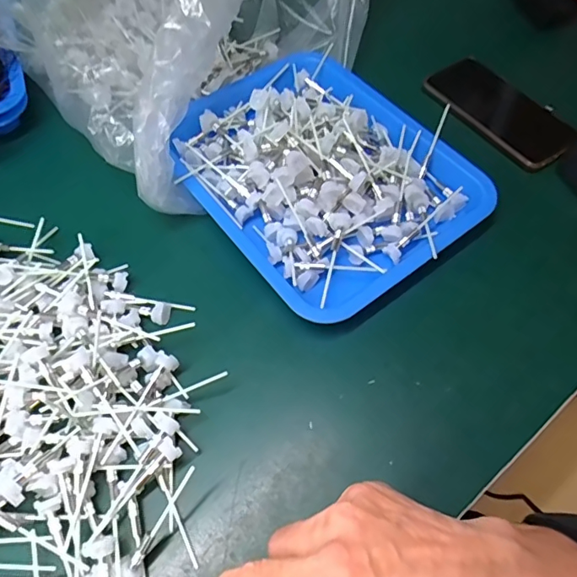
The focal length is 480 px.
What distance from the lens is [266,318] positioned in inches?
15.72

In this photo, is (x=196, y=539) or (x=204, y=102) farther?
(x=204, y=102)

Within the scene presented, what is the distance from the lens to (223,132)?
0.487 m

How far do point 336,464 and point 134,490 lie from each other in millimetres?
139

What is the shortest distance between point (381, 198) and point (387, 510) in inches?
10.77

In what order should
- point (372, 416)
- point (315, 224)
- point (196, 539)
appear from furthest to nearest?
point (315, 224) > point (372, 416) > point (196, 539)

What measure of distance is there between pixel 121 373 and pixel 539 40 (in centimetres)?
67.1

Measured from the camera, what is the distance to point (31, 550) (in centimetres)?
31.6

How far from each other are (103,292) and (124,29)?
0.958 feet

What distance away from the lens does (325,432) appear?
1.176ft

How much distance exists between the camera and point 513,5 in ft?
2.128

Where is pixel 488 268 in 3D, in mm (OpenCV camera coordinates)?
(177, -18, 429)

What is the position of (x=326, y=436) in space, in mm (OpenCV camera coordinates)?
(28, 109, 357)

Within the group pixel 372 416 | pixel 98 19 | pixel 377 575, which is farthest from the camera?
pixel 98 19

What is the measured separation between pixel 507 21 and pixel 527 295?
0.459 metres

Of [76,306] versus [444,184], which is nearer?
[76,306]

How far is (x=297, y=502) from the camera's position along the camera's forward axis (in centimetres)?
33.4

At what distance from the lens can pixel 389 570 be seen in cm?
20.9

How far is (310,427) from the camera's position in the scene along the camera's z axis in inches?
14.18

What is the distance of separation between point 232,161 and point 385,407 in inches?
10.72

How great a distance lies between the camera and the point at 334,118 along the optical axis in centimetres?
48.0

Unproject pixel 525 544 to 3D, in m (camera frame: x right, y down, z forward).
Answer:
(0.113, 0.122, 0.232)
